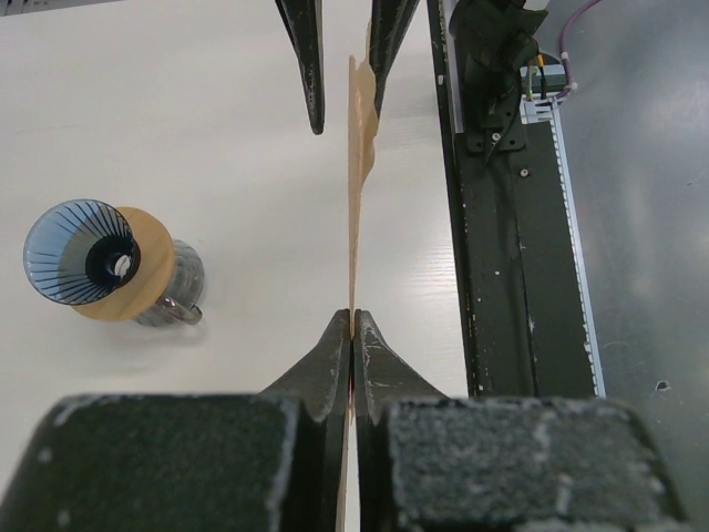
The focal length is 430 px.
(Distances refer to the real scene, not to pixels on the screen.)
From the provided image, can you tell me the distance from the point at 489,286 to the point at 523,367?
0.095 m

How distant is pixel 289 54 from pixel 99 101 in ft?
0.945

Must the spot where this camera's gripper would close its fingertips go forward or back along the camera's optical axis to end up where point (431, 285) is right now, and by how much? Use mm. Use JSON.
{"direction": "forward", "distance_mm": 353}

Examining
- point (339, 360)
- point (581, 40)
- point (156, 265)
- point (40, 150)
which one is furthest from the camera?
point (40, 150)

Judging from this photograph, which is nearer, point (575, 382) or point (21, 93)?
point (575, 382)

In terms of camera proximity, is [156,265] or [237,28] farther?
[237,28]

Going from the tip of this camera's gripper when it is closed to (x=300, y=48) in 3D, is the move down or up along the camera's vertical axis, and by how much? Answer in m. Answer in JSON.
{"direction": "up", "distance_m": 0.104}

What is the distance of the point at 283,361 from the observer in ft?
1.635

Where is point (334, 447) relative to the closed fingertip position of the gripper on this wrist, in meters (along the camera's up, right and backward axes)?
(-0.003, -0.001, 0.099)

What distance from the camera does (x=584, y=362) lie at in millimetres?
457

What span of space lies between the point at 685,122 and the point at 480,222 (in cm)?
27.5

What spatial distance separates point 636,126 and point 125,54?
71.4 cm

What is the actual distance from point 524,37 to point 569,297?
0.276 metres

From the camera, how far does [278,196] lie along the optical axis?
553mm

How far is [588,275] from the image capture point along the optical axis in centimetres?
48.1

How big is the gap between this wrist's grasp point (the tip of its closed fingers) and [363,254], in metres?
0.373

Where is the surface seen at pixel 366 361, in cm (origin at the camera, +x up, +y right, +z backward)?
(-2.1, 0.2, -9.7)

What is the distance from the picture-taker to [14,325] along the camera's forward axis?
54.9 cm

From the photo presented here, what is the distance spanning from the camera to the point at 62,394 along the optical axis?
1.701 ft

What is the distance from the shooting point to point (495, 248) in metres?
0.502

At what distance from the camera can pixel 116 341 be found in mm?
528

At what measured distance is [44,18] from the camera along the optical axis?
0.683 m

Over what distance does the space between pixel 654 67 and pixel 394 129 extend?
332 millimetres

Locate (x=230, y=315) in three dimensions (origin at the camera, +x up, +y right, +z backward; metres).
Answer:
(-0.055, -0.153, -0.520)

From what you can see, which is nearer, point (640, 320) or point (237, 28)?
point (640, 320)

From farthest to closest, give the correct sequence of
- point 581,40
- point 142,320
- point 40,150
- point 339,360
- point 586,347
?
1. point 40,150
2. point 581,40
3. point 142,320
4. point 586,347
5. point 339,360

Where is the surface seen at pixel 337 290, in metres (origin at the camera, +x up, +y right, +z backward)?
(-0.025, -0.025, -0.512)
